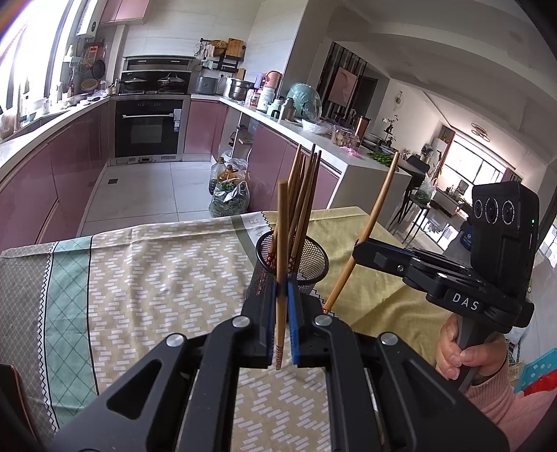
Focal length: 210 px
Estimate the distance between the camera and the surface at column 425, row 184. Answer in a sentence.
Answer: The distance between the lens and the surface at column 425, row 184 is 2.10m.
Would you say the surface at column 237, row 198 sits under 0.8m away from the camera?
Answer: No.
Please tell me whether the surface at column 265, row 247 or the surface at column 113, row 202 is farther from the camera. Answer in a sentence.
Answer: For the surface at column 265, row 247 versus the surface at column 113, row 202, the deeper object is the surface at column 113, row 202.
